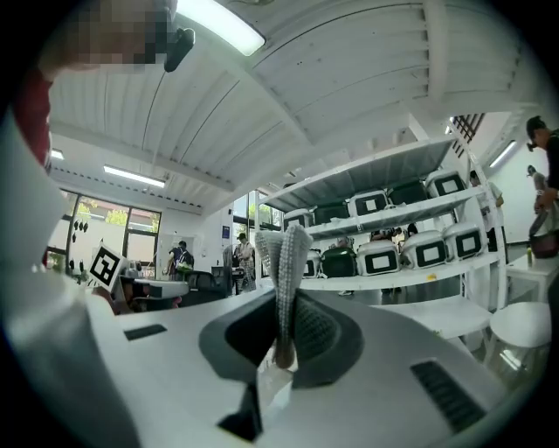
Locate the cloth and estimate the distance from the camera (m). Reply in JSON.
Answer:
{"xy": [286, 257], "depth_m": 0.091}

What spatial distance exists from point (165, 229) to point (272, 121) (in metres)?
3.608

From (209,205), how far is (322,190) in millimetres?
3468

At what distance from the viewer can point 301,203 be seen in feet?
5.171

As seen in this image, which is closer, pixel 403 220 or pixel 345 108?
pixel 403 220

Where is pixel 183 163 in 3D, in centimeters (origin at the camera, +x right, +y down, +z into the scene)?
(-183.6, -108.0, 192.9)

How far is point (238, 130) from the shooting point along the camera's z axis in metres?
1.560

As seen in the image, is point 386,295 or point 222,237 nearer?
point 386,295

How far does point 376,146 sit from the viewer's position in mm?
2410

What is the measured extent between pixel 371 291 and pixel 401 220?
2299 mm

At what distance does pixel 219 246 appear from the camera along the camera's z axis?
154.41 inches

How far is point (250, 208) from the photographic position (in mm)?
5468

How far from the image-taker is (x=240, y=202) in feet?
16.591

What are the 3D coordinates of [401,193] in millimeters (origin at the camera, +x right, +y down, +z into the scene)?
(845, -207, 755)

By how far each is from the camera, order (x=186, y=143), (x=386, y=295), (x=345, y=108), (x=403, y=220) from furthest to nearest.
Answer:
(x=386, y=295) > (x=186, y=143) > (x=345, y=108) > (x=403, y=220)

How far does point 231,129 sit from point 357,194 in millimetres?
1784

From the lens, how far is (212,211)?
11.377 feet

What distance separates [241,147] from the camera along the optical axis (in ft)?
6.126
